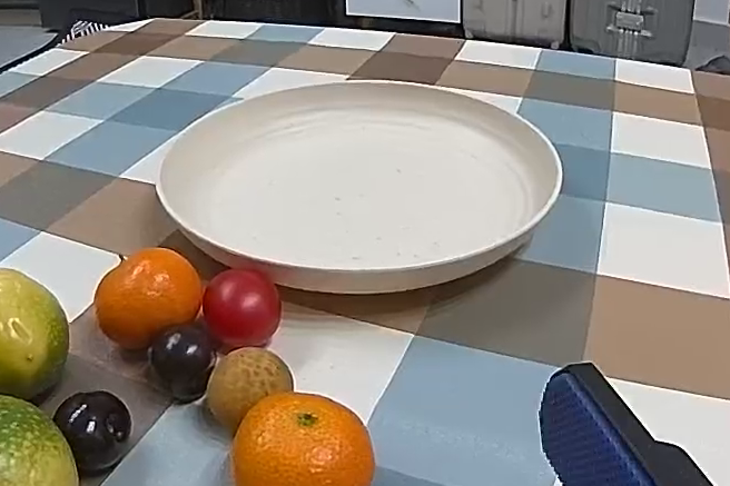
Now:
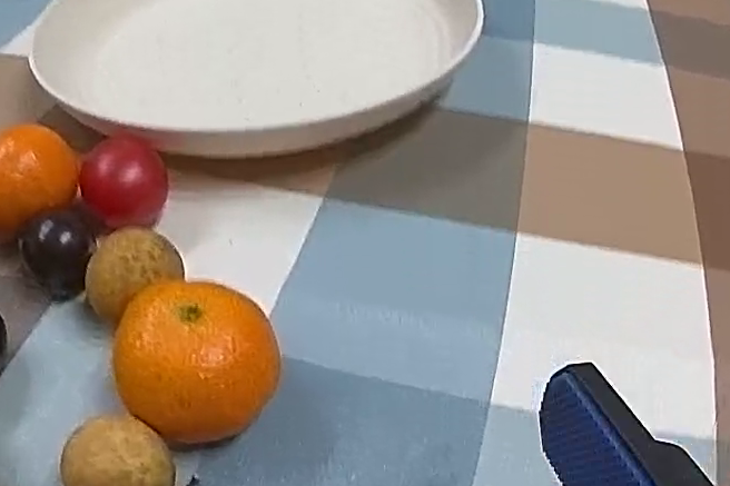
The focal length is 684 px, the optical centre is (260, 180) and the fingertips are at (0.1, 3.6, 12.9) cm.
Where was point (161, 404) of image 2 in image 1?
out of view
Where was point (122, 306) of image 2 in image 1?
[243, 411]
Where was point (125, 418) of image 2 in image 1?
out of view
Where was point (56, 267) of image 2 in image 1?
[181, 374]
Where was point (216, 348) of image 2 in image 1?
[326, 449]
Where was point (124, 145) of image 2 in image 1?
[245, 275]
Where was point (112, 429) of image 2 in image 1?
out of view
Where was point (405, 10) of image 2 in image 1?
[493, 169]
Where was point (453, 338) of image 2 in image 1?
[520, 458]
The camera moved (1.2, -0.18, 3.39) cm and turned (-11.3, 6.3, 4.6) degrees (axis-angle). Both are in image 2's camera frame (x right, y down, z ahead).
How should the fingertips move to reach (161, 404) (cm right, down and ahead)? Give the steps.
In image 1: out of view, so can't triangulate
Depth by eye ≈ 14.4 cm
Right of the camera ≈ -2.2 cm
Down from the camera ≈ 4.9 cm
From the fingertips = (right, down, depth) - fingertips = (-2.2, 4.9, 14.4) - (0.1, 3.6, 12.9) = (-2.3, 1.3, 1.5) cm
Between the fingers? maybe
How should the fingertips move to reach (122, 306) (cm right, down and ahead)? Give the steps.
In image 1: (243, 411)
Lens distortion: small
Without the rotation = (243, 411) rotated by (11.3, -6.3, -4.6) degrees = (182, 273)
Disparity in x = 182 - 122 = 60 px
Pixels from centre = 182 - 260 = -78 px
Depth = (focal length × move right - pixels from centre × move ahead) / disparity = (684 × 1.2 - (-78) × 3.39) / 60 = (820.8 - (-264.42)) / 60 = 1085.22 / 60 = 18.1 cm
Right of the camera = (x - centre x) × depth / focal length = (122 - 260) × 18.1 / 684 = -3.7 cm
Down from the camera = (y - centre y) × depth / focal length = (306 - 180) × 18.1 / 684 = 3.3 cm
From the fingertips = (right, down, depth) - fingertips = (-3.7, 3.3, 18.1) - (0.1, 3.6, 12.9) = (-3.8, -0.3, 5.2) cm
Between the fingers? no
